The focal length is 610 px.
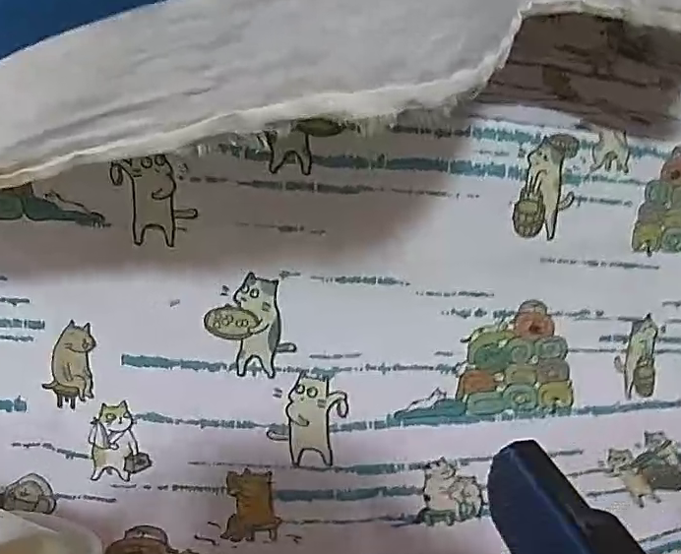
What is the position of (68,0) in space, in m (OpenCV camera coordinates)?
(-0.076, -0.081, 0.149)

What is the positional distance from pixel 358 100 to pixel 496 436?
0.208m

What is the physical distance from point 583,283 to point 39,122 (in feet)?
0.931

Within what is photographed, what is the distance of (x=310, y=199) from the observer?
283 mm

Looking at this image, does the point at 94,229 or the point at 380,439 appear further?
the point at 380,439

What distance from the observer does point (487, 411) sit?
0.318m

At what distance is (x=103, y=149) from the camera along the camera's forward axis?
0.173 metres

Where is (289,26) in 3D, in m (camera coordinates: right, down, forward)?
(-0.012, -0.069, 0.156)

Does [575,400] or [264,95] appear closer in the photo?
[264,95]

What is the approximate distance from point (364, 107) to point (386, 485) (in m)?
0.180

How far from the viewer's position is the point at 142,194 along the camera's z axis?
0.271m

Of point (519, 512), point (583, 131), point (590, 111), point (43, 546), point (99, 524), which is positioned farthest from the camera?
point (590, 111)

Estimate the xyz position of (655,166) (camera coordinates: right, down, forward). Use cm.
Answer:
(17.9, -5.9, 30.2)

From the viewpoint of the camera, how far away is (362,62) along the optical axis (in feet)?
0.540

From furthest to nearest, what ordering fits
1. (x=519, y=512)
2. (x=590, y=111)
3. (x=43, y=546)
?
1. (x=590, y=111)
2. (x=43, y=546)
3. (x=519, y=512)

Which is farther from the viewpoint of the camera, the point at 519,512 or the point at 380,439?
the point at 380,439

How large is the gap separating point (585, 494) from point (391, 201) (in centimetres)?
17.7

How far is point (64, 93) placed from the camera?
160 mm

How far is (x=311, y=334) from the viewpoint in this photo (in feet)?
1.002

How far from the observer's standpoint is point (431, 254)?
0.305 m

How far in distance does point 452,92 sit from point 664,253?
0.219m

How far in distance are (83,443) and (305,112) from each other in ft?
0.655

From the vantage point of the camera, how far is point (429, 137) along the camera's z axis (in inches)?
11.07
